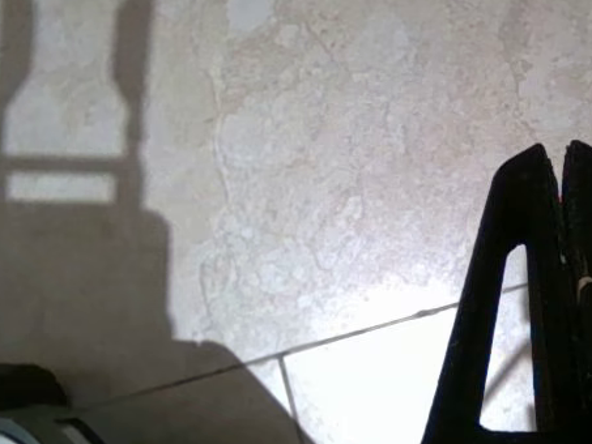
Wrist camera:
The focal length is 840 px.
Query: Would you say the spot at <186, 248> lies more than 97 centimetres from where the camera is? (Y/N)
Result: N
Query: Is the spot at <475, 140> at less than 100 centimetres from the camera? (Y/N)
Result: Y
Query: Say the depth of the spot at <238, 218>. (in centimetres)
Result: ~62.7 centimetres
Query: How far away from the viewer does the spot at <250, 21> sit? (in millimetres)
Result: ~638 millimetres
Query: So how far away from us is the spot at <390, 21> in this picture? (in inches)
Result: ~24.2 inches
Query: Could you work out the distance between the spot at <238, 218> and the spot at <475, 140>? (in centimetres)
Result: ~17.7 centimetres
